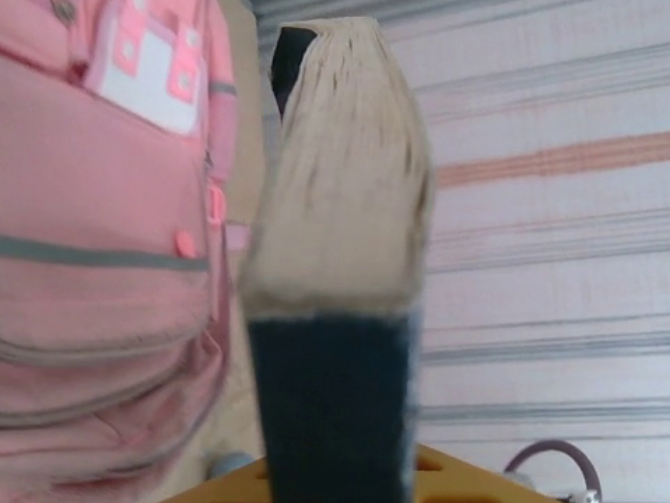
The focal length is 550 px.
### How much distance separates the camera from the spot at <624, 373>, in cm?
61.2 centimeters.

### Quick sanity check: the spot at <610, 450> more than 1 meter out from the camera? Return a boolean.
False

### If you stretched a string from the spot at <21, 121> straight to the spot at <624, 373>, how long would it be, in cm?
62.8 centimeters.

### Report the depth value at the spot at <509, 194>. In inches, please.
26.4 inches.

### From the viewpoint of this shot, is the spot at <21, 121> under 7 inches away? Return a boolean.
False

